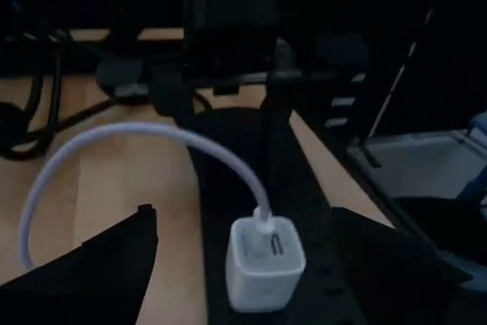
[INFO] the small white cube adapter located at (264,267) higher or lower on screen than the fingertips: lower
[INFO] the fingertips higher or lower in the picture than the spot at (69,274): higher
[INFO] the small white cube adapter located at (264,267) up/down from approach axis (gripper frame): down: 0.044 meters
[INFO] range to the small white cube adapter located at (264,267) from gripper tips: 0.055 meters
